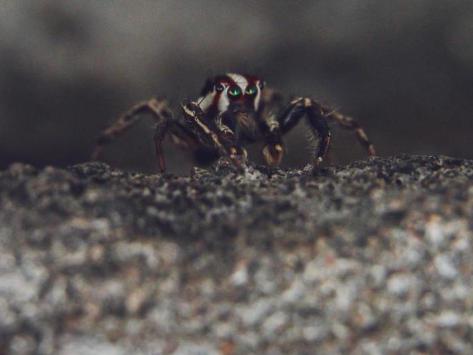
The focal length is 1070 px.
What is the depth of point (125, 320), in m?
0.04
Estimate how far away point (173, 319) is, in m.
0.04
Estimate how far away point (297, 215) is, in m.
0.04
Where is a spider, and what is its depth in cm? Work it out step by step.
Position in the image: (235, 123)
Edge pixels: (99, 136), (358, 123)
Apparent size = sqrt((358 - 99)^2 + (136 - 123)^2) = 259 px
True size: about 1.6 cm
Distance from the camera = focal length * true size / apparent size = 1070 * 1.6 / 259 = 6.6 cm
